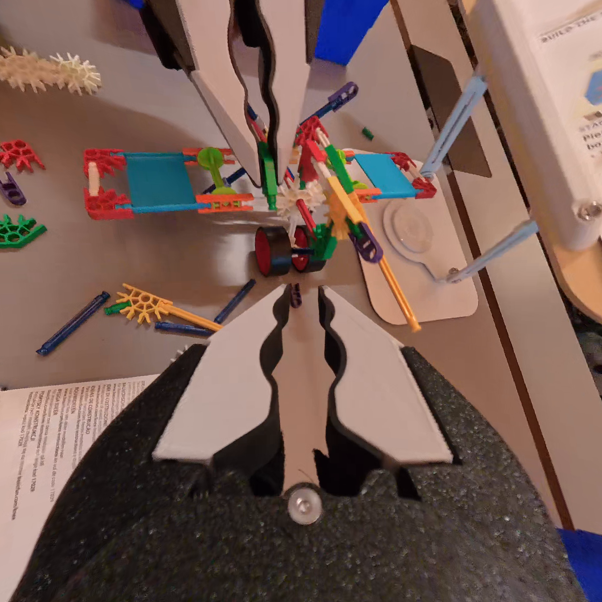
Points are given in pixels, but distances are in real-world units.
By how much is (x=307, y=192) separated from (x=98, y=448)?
19.2 centimetres

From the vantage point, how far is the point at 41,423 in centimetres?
17.2

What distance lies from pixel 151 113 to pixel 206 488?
0.33 meters

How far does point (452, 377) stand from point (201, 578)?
1.102 feet

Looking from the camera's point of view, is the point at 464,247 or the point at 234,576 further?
the point at 464,247

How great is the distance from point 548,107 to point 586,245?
8.8 cm

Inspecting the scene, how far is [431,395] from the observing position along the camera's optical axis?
0.247ft

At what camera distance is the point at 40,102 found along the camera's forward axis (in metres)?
0.25

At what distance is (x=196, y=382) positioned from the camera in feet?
0.26

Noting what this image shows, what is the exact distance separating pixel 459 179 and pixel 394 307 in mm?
272

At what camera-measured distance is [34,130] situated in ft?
0.80

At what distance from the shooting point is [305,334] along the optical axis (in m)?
0.27

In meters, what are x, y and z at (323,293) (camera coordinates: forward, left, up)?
(0.128, -0.010, 0.003)

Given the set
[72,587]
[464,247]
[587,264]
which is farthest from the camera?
[464,247]

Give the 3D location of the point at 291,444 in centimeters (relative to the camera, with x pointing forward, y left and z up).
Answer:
(23.1, 0.7, -11.8)

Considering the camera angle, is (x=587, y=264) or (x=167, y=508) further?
(x=587, y=264)

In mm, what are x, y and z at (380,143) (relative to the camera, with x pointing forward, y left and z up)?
(405, -109, 211)

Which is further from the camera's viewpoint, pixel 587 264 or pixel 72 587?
pixel 587 264

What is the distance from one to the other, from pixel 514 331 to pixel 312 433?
12.54 inches

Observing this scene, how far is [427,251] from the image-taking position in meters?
0.36

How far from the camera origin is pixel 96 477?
5.8 cm

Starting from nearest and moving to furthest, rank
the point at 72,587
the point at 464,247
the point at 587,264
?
the point at 72,587, the point at 587,264, the point at 464,247

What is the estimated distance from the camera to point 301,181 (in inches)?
8.33
